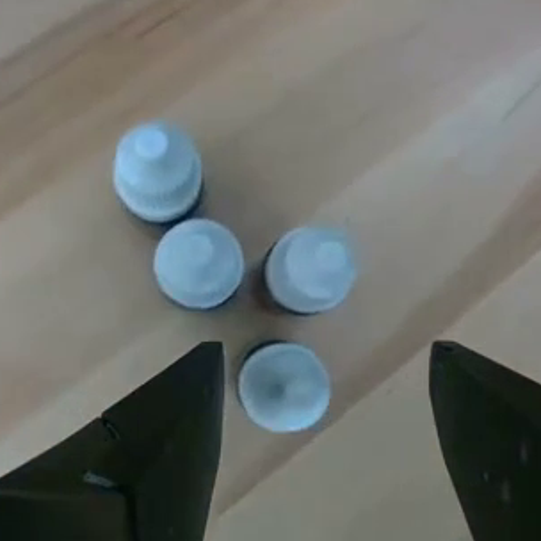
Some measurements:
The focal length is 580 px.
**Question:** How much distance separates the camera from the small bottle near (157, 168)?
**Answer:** approx. 10.5 cm

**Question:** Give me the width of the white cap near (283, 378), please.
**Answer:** approx. 1.8 cm

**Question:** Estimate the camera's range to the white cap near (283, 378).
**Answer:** approx. 11.2 cm

